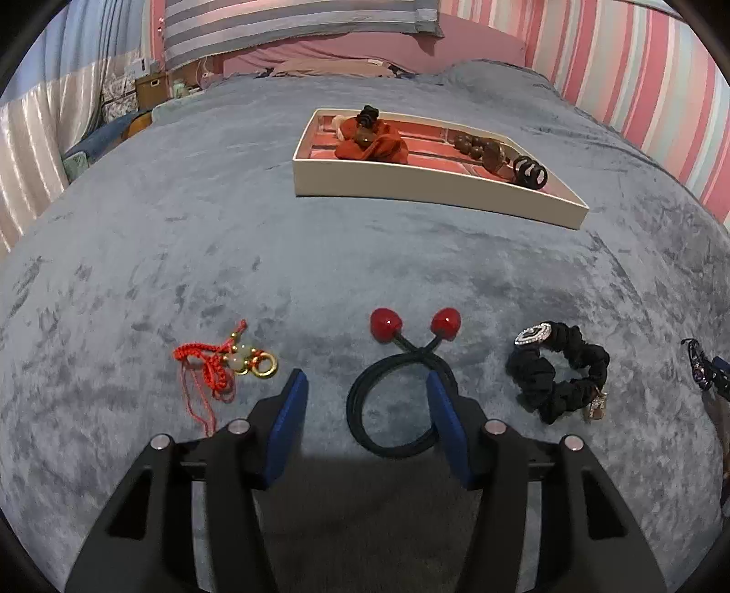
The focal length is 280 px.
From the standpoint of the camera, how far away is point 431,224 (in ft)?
0.712

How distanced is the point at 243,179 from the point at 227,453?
0.269 meters

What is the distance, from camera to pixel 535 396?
4.60 inches

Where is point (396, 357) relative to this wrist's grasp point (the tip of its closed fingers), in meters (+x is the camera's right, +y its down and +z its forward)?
(0.015, -0.007, 0.000)

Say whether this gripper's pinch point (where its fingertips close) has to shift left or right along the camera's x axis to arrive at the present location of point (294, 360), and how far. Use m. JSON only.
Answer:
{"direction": "left", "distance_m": 0.034}

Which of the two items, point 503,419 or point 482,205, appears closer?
point 503,419

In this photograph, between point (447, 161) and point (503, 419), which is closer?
point (503, 419)

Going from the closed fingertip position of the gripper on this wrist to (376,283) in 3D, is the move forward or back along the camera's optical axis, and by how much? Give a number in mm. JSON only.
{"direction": "forward", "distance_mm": 37}

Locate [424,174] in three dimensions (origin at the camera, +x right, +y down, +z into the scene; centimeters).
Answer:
(5.0, -10.7, 22.1)

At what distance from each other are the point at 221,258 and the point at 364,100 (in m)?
0.632

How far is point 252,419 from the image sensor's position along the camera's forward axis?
7.6 centimetres

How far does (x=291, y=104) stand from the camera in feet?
1.735

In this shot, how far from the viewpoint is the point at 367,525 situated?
0.277 ft

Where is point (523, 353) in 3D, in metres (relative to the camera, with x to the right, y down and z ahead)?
(0.084, 0.029, 0.132)

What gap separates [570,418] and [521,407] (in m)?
0.038

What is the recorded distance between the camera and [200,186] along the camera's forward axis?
24.3 cm

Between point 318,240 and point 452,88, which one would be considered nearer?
point 318,240

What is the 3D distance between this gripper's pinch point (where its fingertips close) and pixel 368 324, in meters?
0.028

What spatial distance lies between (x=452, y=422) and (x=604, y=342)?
0.172m

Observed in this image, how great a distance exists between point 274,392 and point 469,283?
134mm

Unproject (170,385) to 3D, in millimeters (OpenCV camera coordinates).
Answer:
(-99, 43, 112)

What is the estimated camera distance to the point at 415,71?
1.299 metres

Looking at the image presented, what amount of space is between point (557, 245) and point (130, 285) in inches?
14.54

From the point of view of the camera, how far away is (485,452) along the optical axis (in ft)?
0.210

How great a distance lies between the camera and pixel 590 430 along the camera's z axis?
11.2 centimetres

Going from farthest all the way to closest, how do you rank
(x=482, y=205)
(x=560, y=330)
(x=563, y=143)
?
(x=563, y=143) > (x=482, y=205) > (x=560, y=330)

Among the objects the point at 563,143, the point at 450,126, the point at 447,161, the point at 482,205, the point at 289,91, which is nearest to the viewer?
the point at 482,205
